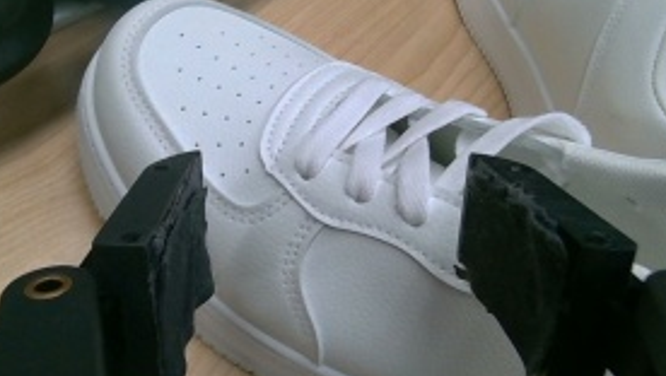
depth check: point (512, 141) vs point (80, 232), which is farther point (80, 232)
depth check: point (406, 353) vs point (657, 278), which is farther point (406, 353)
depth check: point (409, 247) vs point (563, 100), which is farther point (563, 100)
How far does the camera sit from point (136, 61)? 6 in
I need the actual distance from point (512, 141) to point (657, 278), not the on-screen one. 3 in
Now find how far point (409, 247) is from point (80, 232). 5 in
